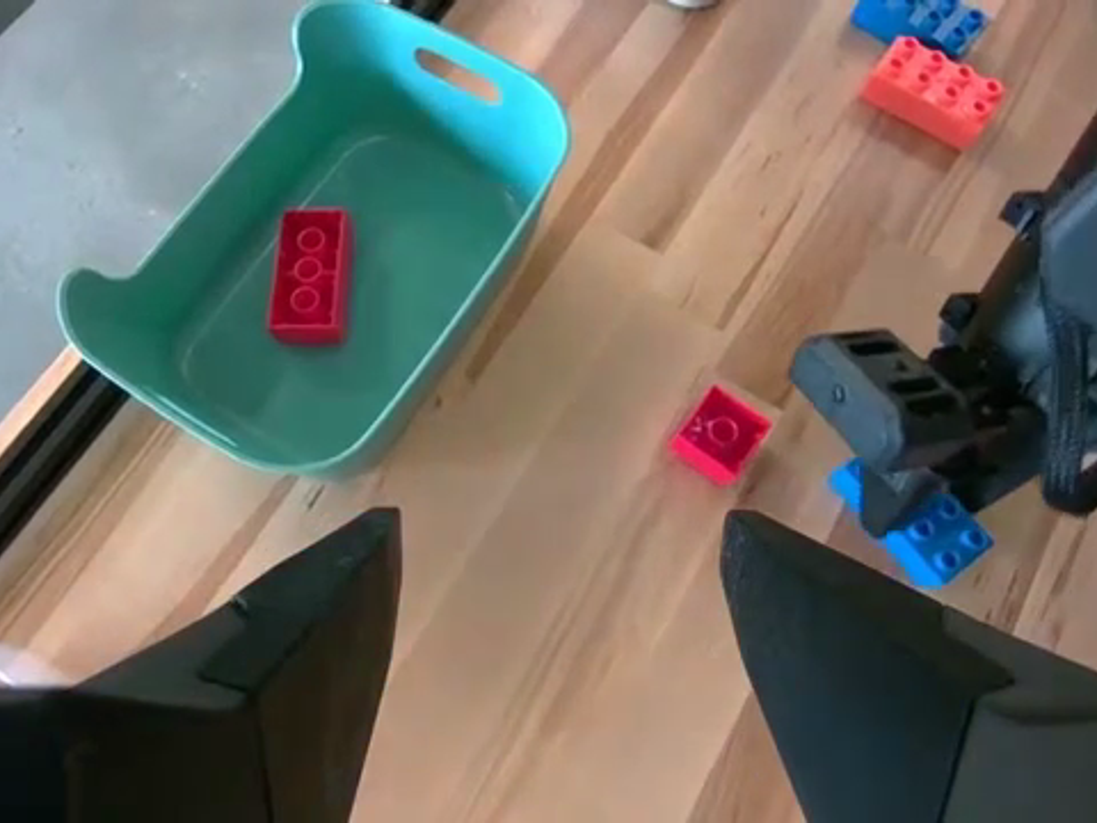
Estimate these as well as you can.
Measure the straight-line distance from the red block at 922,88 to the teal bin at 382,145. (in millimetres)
approx. 286mm
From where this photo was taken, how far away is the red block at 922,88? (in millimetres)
approx. 385mm
